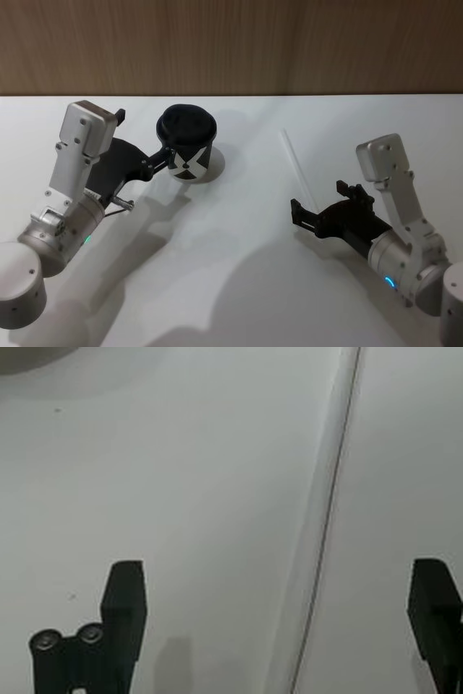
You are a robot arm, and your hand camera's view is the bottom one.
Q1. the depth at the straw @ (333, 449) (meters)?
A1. roughly 0.260 meters

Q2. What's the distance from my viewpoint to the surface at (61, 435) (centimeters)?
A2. roughly 25.7 centimeters

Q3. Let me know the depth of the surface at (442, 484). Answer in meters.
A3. roughly 0.252 meters

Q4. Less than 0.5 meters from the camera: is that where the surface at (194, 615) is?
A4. yes

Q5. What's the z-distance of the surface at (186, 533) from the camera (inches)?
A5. roughly 9.2 inches

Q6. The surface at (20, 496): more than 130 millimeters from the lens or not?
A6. yes

